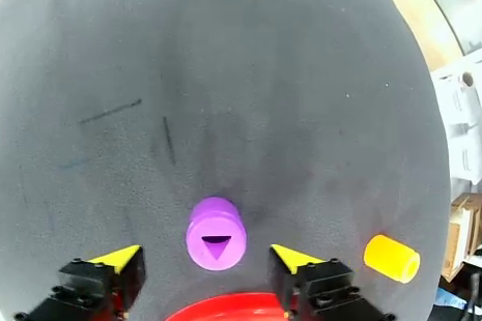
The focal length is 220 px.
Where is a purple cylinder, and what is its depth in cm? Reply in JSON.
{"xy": [217, 232], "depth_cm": 10.5}
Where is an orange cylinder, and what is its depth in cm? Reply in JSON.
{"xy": [392, 257], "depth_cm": 12.4}
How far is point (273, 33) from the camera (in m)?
0.152
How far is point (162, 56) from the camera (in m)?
0.154
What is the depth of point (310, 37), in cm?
15.2
